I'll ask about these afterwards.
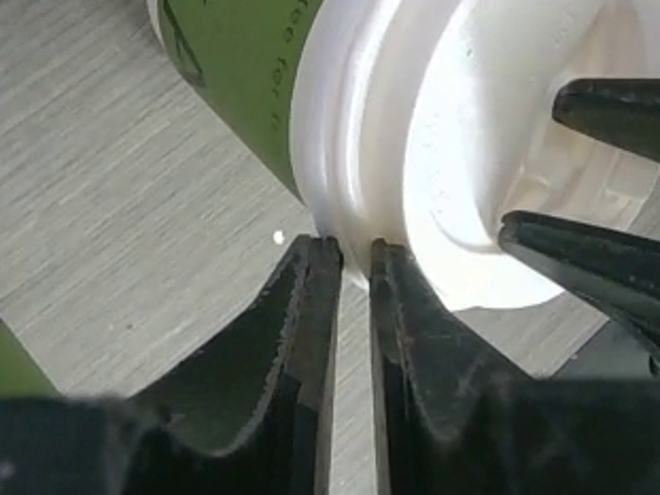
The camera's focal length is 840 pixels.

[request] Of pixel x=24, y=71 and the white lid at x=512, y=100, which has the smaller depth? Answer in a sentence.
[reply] It looks like the white lid at x=512, y=100 is nearer.
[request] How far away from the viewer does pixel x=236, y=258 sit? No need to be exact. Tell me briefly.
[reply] Close to 11in.
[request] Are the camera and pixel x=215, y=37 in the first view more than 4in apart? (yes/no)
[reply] yes
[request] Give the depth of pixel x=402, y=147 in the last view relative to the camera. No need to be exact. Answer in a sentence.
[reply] That's 5in.
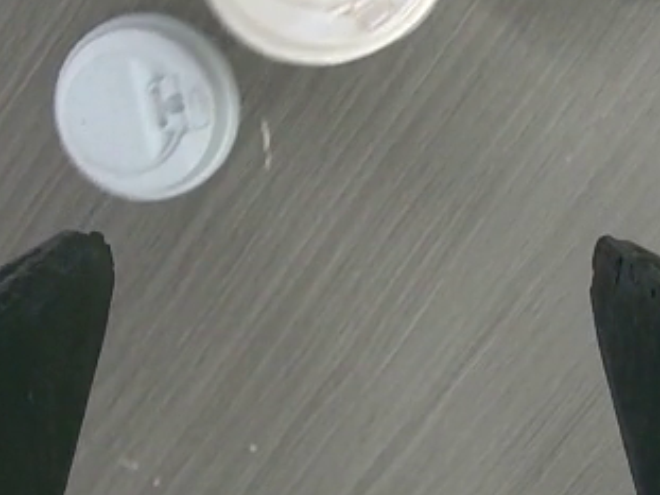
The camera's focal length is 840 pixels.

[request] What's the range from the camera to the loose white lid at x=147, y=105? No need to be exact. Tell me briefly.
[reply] Depth: 16in.
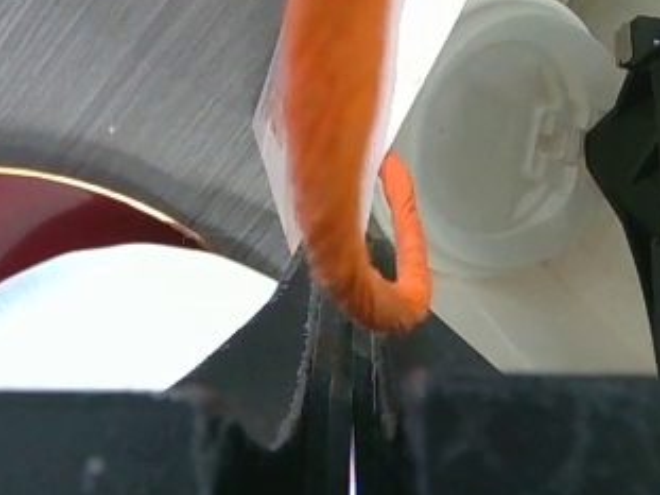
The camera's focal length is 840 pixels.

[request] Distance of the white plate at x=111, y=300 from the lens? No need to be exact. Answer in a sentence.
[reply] Its depth is about 15in.
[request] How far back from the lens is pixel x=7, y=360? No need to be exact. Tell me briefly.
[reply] Around 15in.
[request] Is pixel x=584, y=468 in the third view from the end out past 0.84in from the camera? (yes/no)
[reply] yes
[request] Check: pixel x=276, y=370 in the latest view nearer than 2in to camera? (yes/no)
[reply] no
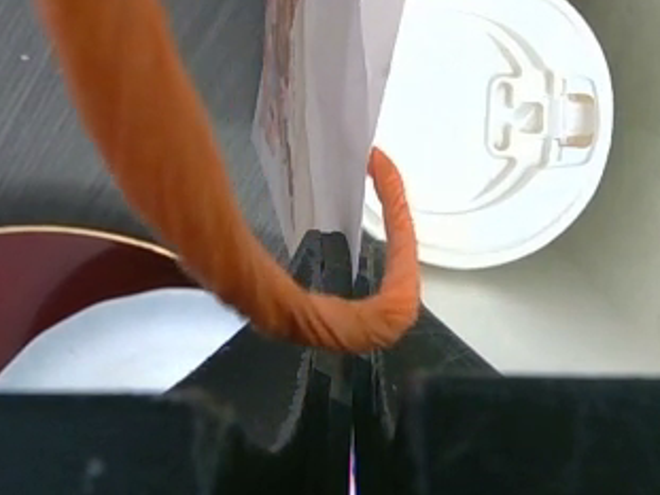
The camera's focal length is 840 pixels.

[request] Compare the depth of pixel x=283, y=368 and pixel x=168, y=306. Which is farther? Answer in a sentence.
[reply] Pixel x=168, y=306 lies farther out.
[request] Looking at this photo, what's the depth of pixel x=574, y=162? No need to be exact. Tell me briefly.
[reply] Close to 9in.
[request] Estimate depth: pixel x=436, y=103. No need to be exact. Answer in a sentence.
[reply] It's 9in away.
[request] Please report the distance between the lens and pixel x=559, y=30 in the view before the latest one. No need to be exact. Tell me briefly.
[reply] 9in from the camera.
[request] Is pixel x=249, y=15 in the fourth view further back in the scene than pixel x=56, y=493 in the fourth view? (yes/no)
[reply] yes
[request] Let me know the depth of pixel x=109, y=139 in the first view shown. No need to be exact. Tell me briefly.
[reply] About 9in.
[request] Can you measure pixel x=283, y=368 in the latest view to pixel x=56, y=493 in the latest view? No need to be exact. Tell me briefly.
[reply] Straight line: 2in.
